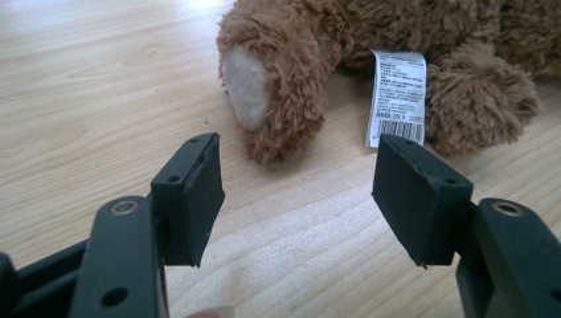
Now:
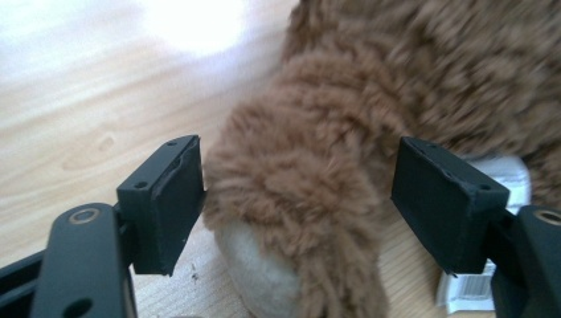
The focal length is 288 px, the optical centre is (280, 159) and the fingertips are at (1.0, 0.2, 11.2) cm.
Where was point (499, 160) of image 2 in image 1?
[407, 53]
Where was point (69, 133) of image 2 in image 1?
[127, 47]
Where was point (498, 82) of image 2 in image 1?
out of view
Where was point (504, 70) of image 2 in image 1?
out of view
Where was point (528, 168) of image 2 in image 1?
[427, 61]
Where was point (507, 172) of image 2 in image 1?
[411, 59]
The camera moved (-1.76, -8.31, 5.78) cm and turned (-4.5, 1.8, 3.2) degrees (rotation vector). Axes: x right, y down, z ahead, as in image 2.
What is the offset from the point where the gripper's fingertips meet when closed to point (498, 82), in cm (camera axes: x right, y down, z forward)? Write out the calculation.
Same point in image 1: out of view, so can't triangulate
Depth by eye: about 11.7 cm
Right of the camera = (x - centre x) * depth / focal length = (498 - 280) * 11.7 / 288 = 8.9 cm
Down from the camera = (y - centre y) * depth / focal length = (82 - 159) * 11.7 / 288 = -3.1 cm
From the fingertips = (right, down, depth) - fingertips = (8.9, -3.1, 11.7) - (1.0, 0.2, 11.2) = (7.9, -3.3, 0.5) cm
Between the fingers? no
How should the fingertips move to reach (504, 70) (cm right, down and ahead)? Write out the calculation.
Same point in image 1: out of view, so can't triangulate
Depth by eye: about 11.6 cm
Right of the camera = (x - centre x) * depth / focal length = (504 - 280) * 11.6 / 288 = 9.0 cm
Down from the camera = (y - centre y) * depth / focal length = (70 - 159) * 11.6 / 288 = -3.6 cm
From the fingertips = (right, down, depth) - fingertips = (9.0, -3.6, 11.6) - (1.0, 0.2, 11.2) = (8.0, -3.8, 0.4) cm
Between the fingers? no
